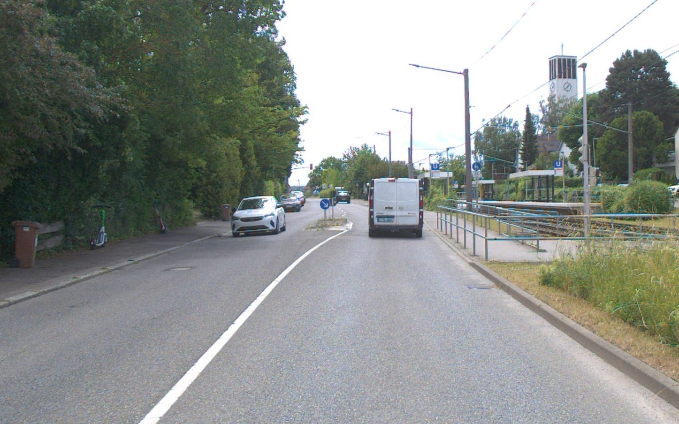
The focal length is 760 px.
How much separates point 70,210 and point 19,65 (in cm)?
747

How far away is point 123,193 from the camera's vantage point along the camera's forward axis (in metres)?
25.5

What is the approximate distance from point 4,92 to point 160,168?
52.5 feet

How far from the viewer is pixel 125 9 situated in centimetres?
1908

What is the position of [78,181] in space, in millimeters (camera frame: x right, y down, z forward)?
(-6652, -753, 19835)

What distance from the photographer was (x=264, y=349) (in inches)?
292

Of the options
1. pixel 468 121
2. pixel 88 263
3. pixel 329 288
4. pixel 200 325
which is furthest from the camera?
pixel 468 121

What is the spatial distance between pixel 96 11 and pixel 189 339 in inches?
477

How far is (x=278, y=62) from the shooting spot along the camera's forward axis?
51.0m

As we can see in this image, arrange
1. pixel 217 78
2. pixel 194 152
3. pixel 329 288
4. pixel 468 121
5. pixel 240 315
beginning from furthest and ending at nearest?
pixel 468 121, pixel 194 152, pixel 217 78, pixel 329 288, pixel 240 315

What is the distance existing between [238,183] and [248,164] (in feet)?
29.2

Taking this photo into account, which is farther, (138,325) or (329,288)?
(329,288)

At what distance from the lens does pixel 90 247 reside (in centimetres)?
2180

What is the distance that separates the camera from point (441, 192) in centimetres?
5842

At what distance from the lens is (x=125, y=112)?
59.5 feet

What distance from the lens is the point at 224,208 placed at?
44.6 meters

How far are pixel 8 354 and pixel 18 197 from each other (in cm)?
1102

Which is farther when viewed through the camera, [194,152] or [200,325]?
[194,152]

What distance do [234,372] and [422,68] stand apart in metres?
42.8

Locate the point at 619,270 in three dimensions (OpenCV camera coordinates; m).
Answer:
(3.56, 0.71, 9.44)

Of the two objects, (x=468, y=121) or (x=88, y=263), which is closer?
(x=88, y=263)

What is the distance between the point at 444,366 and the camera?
6787 millimetres

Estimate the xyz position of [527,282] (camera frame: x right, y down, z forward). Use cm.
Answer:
(294, 105, 1172)
